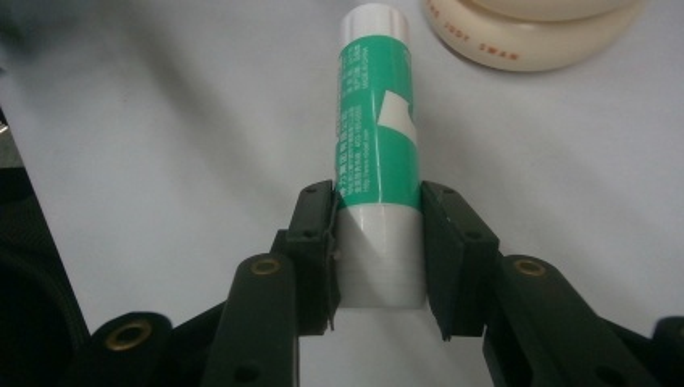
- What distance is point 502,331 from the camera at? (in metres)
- 0.065 metres
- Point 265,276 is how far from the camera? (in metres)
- 0.065 metres
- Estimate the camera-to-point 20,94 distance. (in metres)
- 0.217 metres
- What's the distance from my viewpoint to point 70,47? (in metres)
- 0.223 metres
